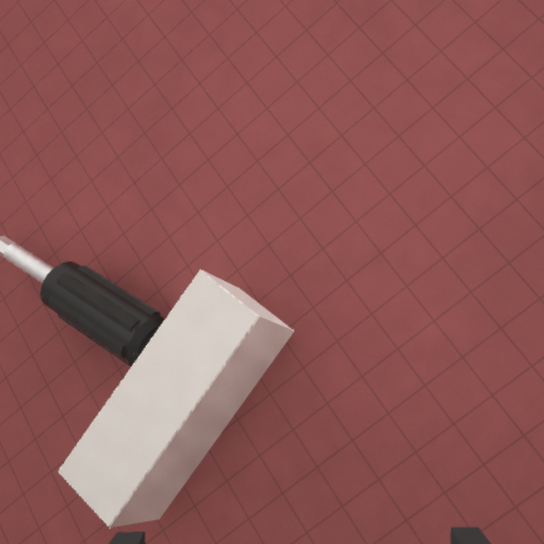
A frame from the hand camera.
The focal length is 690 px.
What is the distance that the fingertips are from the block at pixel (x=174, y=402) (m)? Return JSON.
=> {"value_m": 0.117}
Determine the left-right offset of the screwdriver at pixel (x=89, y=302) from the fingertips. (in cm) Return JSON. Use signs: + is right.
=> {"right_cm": -8.8}
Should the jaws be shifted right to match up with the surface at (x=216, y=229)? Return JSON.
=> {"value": false}
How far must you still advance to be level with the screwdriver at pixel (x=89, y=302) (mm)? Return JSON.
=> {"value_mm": 150}
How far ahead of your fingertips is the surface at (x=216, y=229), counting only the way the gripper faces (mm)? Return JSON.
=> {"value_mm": 170}
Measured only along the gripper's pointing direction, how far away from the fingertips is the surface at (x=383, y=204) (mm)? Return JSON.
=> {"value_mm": 146}
